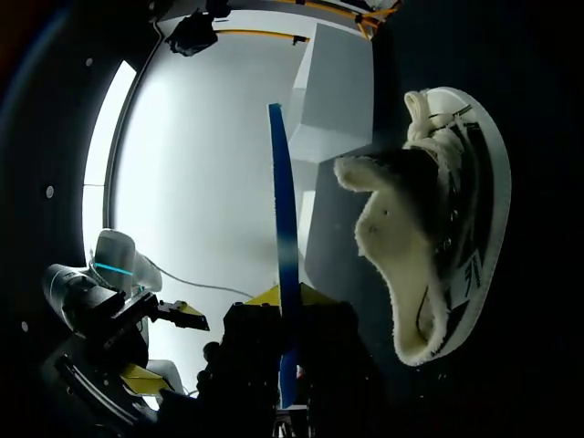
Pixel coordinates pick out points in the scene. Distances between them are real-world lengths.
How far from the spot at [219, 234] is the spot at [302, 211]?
It's about 0.691 m.
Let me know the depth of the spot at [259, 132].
1.418 m, roughly.
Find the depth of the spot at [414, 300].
Approximately 0.141 m.
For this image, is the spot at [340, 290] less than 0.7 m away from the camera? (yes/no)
Yes
